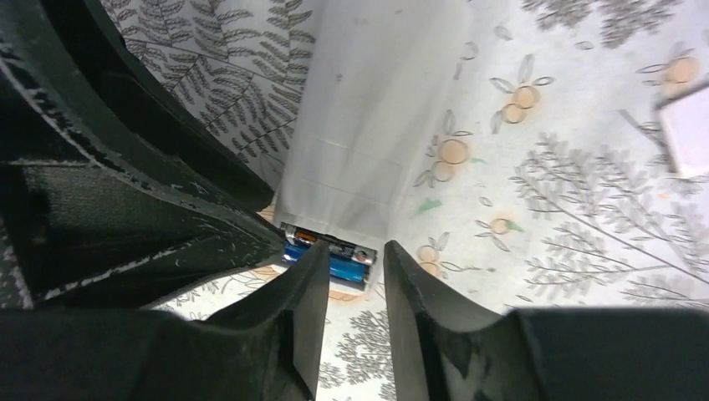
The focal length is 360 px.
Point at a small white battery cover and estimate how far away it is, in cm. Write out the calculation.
Pixel: (683, 113)
Endpoints: (683, 96), (683, 178)
Apparent span = 178 - 96 = 82 px
Physical span: about 3.5 cm
Depth = focal length * physical span / apparent span = 360 * 3.5 / 82 = 15.4 cm
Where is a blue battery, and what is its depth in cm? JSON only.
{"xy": [348, 271], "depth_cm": 16.5}
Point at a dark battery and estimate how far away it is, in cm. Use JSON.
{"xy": [301, 237], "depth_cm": 16.2}
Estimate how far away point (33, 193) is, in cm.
8.7
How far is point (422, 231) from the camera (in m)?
0.174
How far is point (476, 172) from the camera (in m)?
0.163
